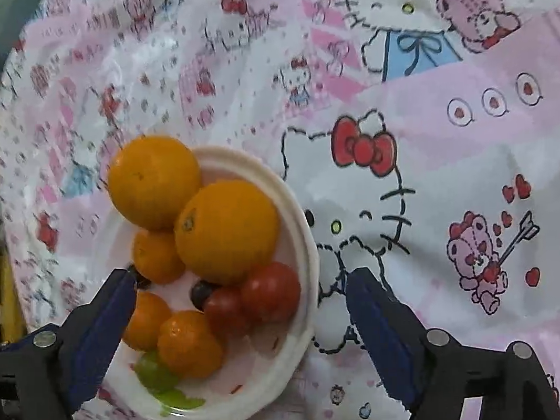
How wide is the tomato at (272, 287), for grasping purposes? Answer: roughly 0.031m
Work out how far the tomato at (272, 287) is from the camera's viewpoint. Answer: Estimated at 0.158m.
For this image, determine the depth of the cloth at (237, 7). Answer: The cloth at (237, 7) sits about 0.245m away.
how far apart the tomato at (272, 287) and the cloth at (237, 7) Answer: roughly 0.221m
